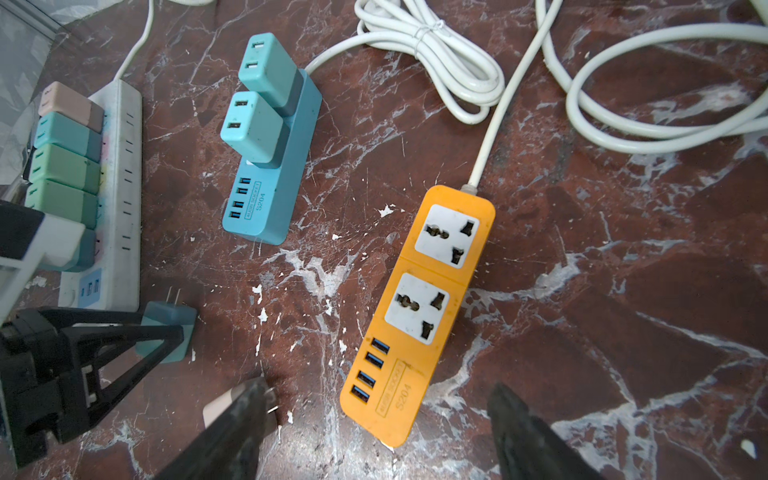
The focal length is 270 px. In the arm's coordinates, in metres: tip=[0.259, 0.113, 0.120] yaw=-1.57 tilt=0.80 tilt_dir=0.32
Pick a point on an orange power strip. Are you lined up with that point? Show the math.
Orange power strip: at (419, 316)
Going straight down, the gripper lands at: (416, 366)
Offset right in the picture ~ 0.003 m
Offset up in the picture ~ 0.028 m
Picture right, in the arm's axes = (cos(yaw), sin(yaw)) = (cos(-1.57), sin(-1.57)) = (0.001, -1.000)
Picture up, in the arm's axes = (-sin(yaw), cos(yaw)) = (1.000, 0.001)
Move = offset right * picture right + offset up * picture up = 0.003 * (0.001, -1.000) + 0.028 * (1.000, 0.001) = (0.028, -0.003) m
New position = tip + move = (0.259, 0.113) + (0.028, -0.003) = (0.287, 0.110) m
Length of the move = sqrt(0.028**2 + (-0.003)**2) = 0.028 m
Lined up (within 0.02 m)? 0.028 >= 0.02, so no
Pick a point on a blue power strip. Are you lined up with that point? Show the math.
Blue power strip: at (278, 175)
Going straight down, the gripper lands at: (416, 366)
Offset right in the picture ~ -0.118 m
Offset up in the picture ~ 0.143 m
Picture right, in the arm's axes = (cos(yaw), sin(yaw)) = (cos(-1.57), sin(-1.57)) = (0.001, -1.000)
Picture up, in the arm's axes = (-sin(yaw), cos(yaw)) = (1.000, 0.001)
Move = offset right * picture right + offset up * picture up = -0.118 * (0.001, -1.000) + 0.143 * (1.000, 0.001) = (0.143, 0.118) m
New position = tip + move = (0.259, 0.113) + (0.143, 0.118) = (0.402, 0.231) m
Length of the move = sqrt(0.143**2 + 0.118**2) = 0.185 m
Lined up (within 0.02 m)? 0.185 >= 0.02, so no
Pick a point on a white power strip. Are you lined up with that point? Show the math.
White power strip: at (125, 187)
Going straight down, the gripper lands at: (416, 366)
Offset right in the picture ~ -0.342 m
Offset up in the picture ~ 0.169 m
Picture right, in the arm's axes = (cos(yaw), sin(yaw)) = (cos(-1.57), sin(-1.57)) = (0.001, -1.000)
Picture up, in the arm's axes = (-sin(yaw), cos(yaw)) = (1.000, 0.001)
Move = offset right * picture right + offset up * picture up = -0.342 * (0.001, -1.000) + 0.169 * (1.000, 0.001) = (0.169, 0.342) m
New position = tip + move = (0.259, 0.113) + (0.169, 0.342) = (0.428, 0.455) m
Length of the move = sqrt(0.169**2 + 0.342**2) = 0.381 m
Lined up (within 0.02 m)? 0.381 >= 0.02, so no
